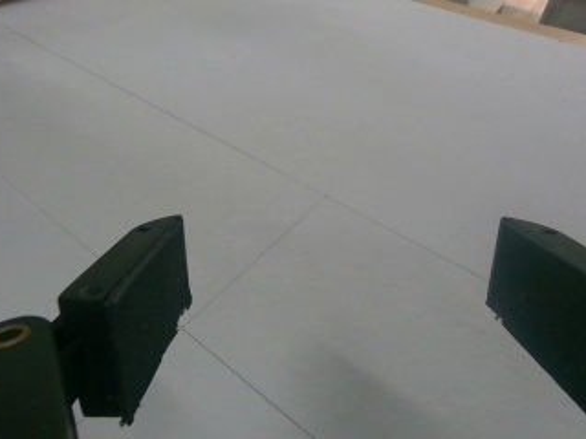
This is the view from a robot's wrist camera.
Prompt: Along the viewing direction, how far away is the spot at pixel (455, 125)?
Response: about 24.5 cm

Prompt: Along the viewing direction, how far away is the spot at pixel (312, 191)?
Response: about 20.0 cm

Prompt: Along the viewing direction, how far away is the spot at pixel (321, 117)?
Response: about 24.7 cm

Prompt: Along the viewing direction, how far away is the spot at pixel (348, 105)?
Response: about 25.8 cm

Prompt: Along the viewing direction, how far away is the spot at pixel (425, 86)?
Response: about 27.8 cm

